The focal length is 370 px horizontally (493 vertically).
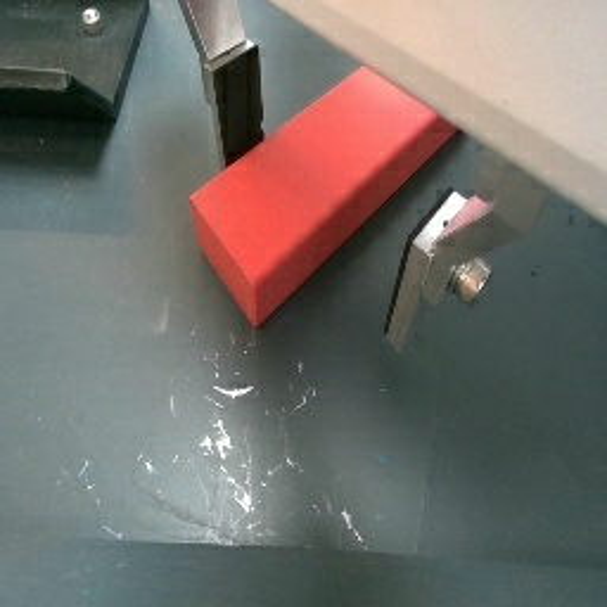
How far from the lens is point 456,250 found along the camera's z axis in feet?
0.335

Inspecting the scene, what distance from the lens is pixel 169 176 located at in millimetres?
175

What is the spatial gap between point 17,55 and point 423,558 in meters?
0.256

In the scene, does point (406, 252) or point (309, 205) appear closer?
point (406, 252)

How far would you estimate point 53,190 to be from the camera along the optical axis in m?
0.169

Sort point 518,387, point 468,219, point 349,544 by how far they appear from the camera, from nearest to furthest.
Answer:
point 468,219 < point 349,544 < point 518,387

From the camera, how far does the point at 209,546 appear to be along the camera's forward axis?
0.109 m

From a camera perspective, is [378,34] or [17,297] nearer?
[378,34]

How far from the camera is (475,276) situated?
0.355ft

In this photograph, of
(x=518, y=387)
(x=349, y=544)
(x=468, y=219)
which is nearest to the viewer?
(x=468, y=219)

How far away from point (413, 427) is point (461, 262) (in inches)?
2.11

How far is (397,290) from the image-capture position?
124mm

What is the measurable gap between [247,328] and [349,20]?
0.304 ft

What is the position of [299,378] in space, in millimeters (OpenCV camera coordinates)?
(1, 21, 140)

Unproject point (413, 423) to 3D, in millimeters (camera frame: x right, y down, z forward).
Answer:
(43, 33, 136)

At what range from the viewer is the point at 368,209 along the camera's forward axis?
0.160m

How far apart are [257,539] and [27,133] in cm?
18.2

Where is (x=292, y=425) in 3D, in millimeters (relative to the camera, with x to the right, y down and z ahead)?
(-1, 33, 133)

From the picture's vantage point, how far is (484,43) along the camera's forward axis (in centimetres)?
6.2

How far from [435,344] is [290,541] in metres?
0.079

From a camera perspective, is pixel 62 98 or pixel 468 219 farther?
pixel 62 98

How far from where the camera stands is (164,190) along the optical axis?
17.2cm

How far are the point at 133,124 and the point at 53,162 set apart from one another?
0.131 feet
